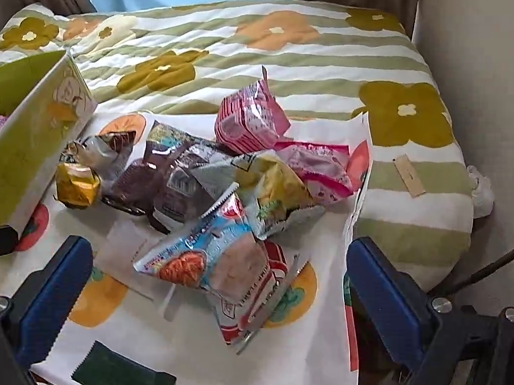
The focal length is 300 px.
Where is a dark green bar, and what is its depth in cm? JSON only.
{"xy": [126, 379], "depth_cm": 21.1}
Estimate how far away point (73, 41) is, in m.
1.187
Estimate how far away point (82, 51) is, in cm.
112.6
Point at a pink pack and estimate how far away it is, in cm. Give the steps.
Position in the image: (251, 119)
Opposite edges: (214, 132), (277, 103)
Apparent size = √((277 − 214)² + (132 − 103)²) = 69 px
Real size ≈ 8.1 cm
Distance from the camera = focal length × real size ÷ apparent size = 300 × 8.1 ÷ 69 = 35.2 cm
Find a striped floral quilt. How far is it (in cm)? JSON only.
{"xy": [266, 50], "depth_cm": 90.8}
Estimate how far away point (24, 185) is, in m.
0.346
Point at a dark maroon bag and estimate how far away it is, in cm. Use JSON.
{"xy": [168, 183], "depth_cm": 29.8}
